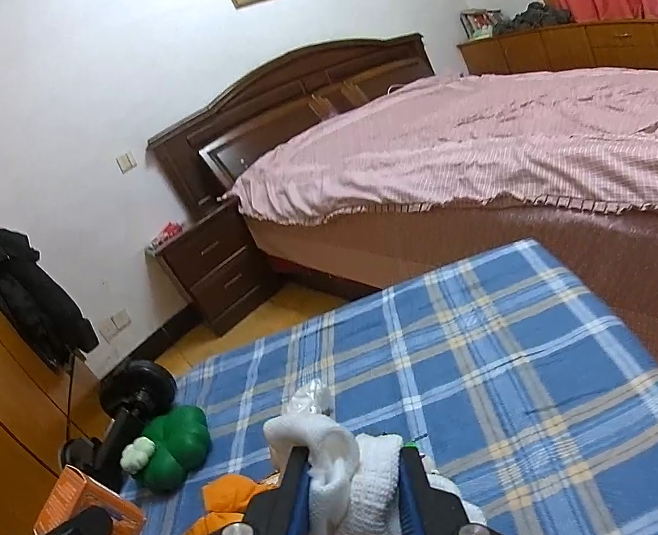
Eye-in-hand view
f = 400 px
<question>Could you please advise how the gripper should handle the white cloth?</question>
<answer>Pinch a fold and lift gently.</answer>
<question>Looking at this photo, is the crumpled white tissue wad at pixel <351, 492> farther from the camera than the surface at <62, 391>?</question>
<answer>No.</answer>
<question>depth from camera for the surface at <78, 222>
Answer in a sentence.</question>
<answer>By my estimate, the surface at <78, 222> is 173 cm from the camera.</answer>
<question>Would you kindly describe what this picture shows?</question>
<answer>A gripper holds a white cloth over a table with a blue plaid cover, with a green plush-like object and an orange box nearby, in a bedroom with a pink-covered bed and a nightstand.</answer>
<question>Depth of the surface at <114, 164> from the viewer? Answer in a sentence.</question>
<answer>The surface at <114, 164> sits 180 cm from the camera.</answer>
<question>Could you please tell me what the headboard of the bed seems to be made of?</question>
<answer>The headboard seems to be made of dark wood.</answer>
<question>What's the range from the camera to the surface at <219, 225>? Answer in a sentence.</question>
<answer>The z-distance from the camera to the surface at <219, 225> is 178 cm.</answer>
